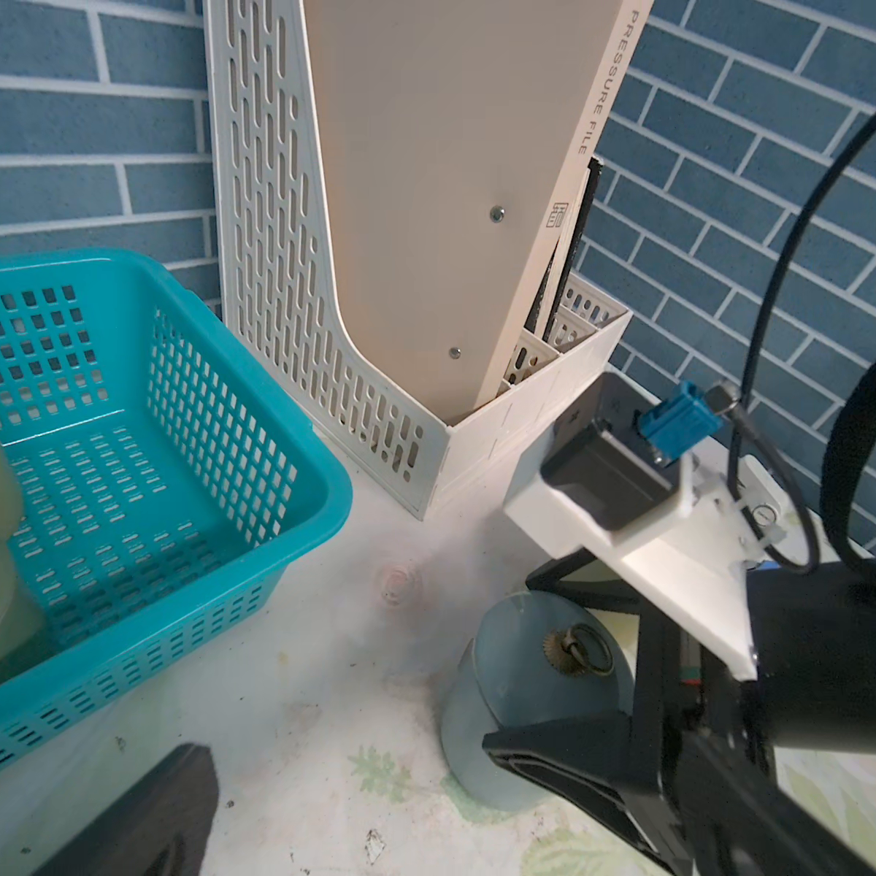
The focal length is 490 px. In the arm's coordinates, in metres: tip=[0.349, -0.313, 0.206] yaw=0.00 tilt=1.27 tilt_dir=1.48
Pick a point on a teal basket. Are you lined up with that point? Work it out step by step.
Teal basket: at (182, 479)
Going straight down, the gripper lands: below the picture
Gap right in the picture ≈ -0.142 m
Gap up in the picture ≈ 0.214 m
Picture right, in the arm's axes = (cos(yaw), sin(yaw)) = (cos(0.00), sin(0.00)) = (1.000, 0.000)
Picture up, in the arm's axes = (-sin(yaw), cos(yaw)) = (0.000, 1.000)
Move = gap right × picture right + gap up × picture up = -0.142 × (1.000, 0.000) + 0.214 × (0.000, 1.000) = (-0.142, 0.214) m
Goal = tip + move = (0.349, -0.313) + (-0.142, 0.214) = (0.207, -0.099) m
Length of the move = √((-0.142)² + 0.214²) = 0.257 m
Lined up (within 0.02 m)? 0.257 ≥ 0.02, so no
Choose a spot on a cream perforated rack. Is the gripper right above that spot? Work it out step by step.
Cream perforated rack: at (425, 458)
Going straight down, the gripper lands: below the picture
Gap right in the picture ≈ 0.024 m
Gap up in the picture ≈ 0.223 m
Picture right, in the arm's axes = (cos(yaw), sin(yaw)) = (cos(0.00), sin(0.00)) = (1.000, 0.000)
Picture up, in the arm's axes = (-sin(yaw), cos(yaw)) = (0.000, 1.000)
Move = gap right × picture right + gap up × picture up = 0.024 × (1.000, 0.000) + 0.223 × (0.000, 1.000) = (0.024, 0.223) m
Goal = tip + move = (0.349, -0.313) + (0.024, 0.223) = (0.373, -0.090) m
Length of the move = √(0.024² + 0.223²) = 0.224 m
Lined up (within 0.02 m)? 0.224 ≥ 0.02, so no
